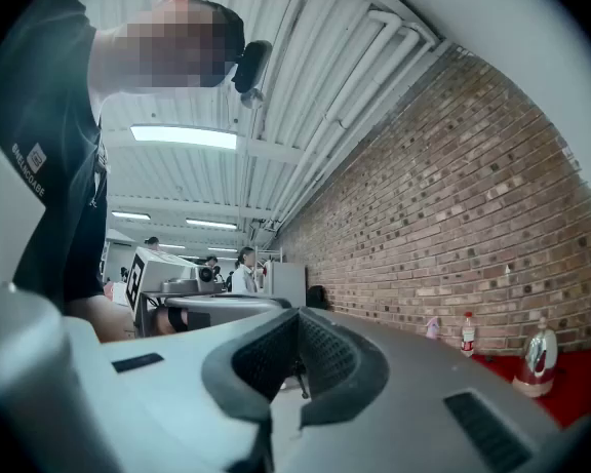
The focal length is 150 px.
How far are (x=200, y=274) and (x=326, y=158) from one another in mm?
1965

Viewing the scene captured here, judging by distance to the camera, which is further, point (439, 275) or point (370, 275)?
point (370, 275)

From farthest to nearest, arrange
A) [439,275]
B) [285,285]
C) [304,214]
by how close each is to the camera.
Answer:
[304,214] > [285,285] > [439,275]

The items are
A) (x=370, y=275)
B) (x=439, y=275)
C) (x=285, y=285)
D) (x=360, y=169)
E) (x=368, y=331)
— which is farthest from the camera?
(x=285, y=285)

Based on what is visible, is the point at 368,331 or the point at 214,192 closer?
the point at 368,331

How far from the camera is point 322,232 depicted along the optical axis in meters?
2.044

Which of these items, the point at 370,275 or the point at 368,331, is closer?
the point at 368,331

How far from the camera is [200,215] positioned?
11.229 feet

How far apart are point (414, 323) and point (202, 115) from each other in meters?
2.740

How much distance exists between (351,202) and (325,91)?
1.188m

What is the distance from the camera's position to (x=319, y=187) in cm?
223.9

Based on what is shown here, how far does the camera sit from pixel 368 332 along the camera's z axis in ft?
0.231

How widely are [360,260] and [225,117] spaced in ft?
6.945

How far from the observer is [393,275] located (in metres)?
0.995

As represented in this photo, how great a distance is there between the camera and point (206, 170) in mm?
2332

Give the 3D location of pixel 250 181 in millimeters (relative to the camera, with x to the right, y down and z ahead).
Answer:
(-812, -1001, 2686)

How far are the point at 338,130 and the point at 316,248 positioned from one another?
4.870 feet

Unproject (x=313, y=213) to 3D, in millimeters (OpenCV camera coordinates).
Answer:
(274, -346, 2364)

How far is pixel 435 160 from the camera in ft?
2.328

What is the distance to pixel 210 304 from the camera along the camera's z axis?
11.6 centimetres

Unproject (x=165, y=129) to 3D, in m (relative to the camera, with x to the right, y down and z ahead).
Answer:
(-1.309, -1.057, 1.106)

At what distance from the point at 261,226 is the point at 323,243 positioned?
230.3 cm

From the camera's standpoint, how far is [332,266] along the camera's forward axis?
5.749 feet
